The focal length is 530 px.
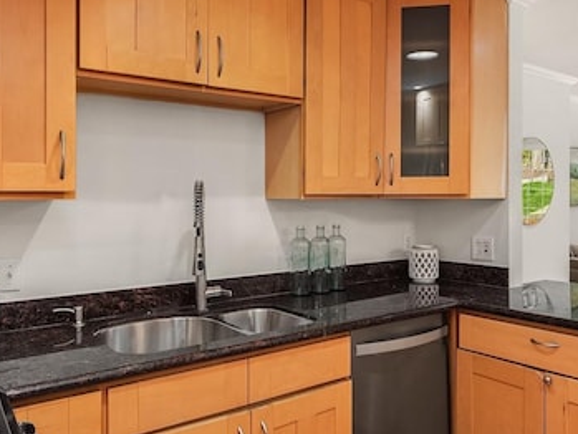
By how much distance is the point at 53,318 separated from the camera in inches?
76.1

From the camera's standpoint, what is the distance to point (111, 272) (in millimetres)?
2085

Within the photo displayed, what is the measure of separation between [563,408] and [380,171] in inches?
47.8

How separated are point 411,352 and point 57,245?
142 cm

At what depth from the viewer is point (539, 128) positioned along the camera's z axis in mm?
3372

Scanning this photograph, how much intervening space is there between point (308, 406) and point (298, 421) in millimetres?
59

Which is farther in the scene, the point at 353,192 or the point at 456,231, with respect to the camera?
the point at 456,231

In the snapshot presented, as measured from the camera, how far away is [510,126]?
8.63 feet

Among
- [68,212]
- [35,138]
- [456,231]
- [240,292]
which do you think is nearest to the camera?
[35,138]

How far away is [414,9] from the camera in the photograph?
2.51 metres

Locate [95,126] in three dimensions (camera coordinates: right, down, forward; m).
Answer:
(-0.73, -0.34, 2.04)

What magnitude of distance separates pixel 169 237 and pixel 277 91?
0.74 meters

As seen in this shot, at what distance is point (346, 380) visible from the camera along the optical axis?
6.39 feet

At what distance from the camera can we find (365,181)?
245 cm

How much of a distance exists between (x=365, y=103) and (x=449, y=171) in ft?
1.65

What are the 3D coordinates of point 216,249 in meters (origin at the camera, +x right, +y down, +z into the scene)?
(-0.32, 0.14, 2.35)

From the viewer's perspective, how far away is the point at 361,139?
2.44 meters

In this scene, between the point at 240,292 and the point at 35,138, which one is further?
the point at 240,292

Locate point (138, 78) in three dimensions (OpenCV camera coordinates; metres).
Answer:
(-0.52, -0.47, 1.85)

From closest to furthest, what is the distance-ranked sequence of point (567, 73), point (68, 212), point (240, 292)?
point (68, 212), point (240, 292), point (567, 73)

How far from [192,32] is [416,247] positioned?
1624 mm

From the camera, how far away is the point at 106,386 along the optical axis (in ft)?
4.74
